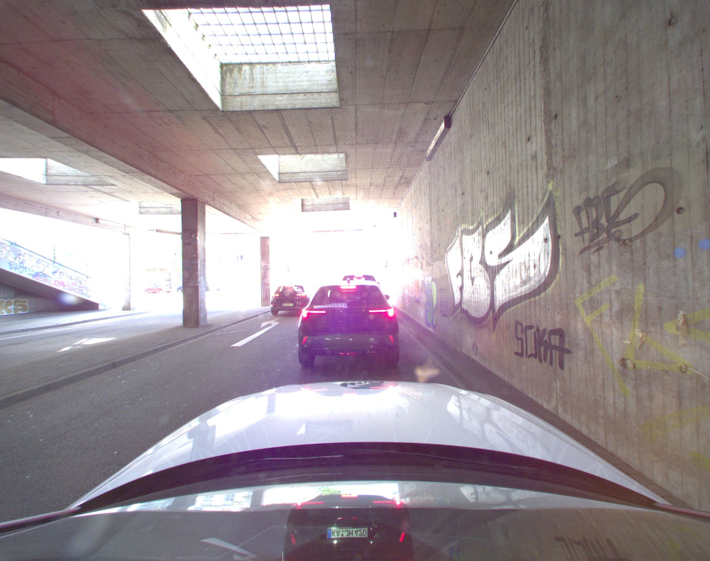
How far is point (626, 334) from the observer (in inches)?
79.8

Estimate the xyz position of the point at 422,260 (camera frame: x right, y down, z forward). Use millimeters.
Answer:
(2116, -613, 8369)

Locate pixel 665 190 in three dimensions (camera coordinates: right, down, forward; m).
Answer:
(2.06, -0.59, 1.75)

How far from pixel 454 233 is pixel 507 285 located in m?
2.21

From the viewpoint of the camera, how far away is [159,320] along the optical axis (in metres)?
11.4

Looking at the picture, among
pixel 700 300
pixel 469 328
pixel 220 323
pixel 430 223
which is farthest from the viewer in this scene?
pixel 220 323

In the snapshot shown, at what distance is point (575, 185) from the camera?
8.13 feet

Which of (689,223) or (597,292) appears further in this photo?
(597,292)

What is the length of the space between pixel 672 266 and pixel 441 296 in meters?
4.78

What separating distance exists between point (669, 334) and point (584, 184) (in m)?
1.37

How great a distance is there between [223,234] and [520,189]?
59.6 ft

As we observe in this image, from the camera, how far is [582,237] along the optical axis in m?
2.40

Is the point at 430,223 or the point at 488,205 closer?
the point at 488,205

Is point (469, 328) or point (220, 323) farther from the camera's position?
point (220, 323)

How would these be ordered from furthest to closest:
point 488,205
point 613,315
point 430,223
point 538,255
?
1. point 430,223
2. point 488,205
3. point 538,255
4. point 613,315

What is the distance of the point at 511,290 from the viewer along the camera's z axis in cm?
354

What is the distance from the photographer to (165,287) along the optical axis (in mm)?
45486

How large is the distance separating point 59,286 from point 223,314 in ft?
28.4

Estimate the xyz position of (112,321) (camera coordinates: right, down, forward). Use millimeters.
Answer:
(-10715, 1763, 12030)

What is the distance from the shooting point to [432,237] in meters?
7.16

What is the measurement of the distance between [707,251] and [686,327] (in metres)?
0.48

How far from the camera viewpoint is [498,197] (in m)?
3.80

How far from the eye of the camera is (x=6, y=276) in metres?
12.4
